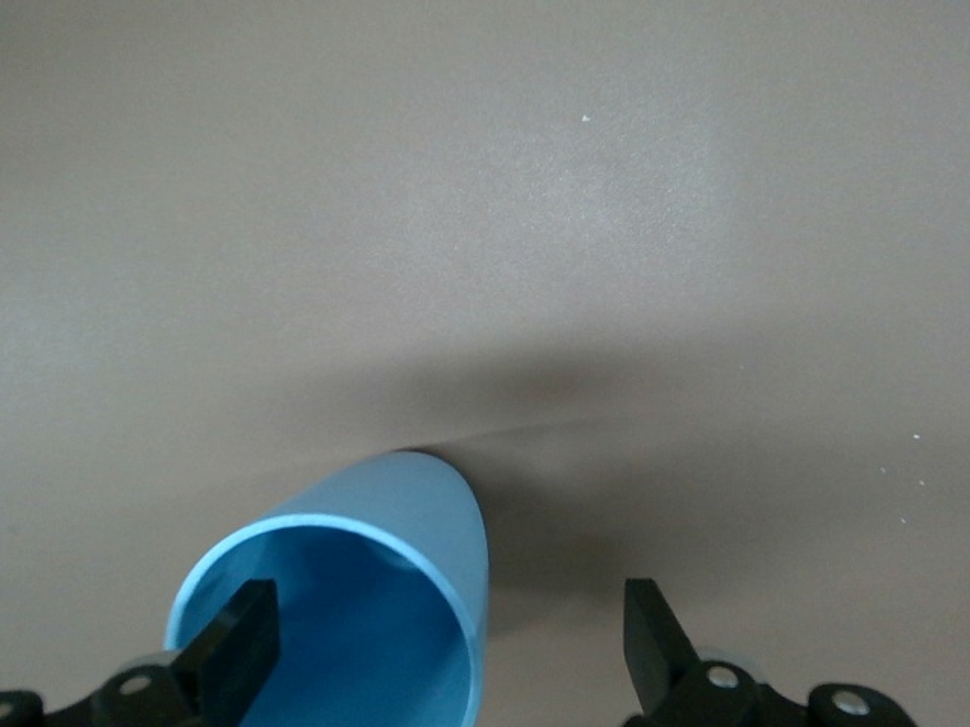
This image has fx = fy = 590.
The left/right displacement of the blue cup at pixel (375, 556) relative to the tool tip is 4 cm to the left.
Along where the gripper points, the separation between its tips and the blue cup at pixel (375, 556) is 8 cm.
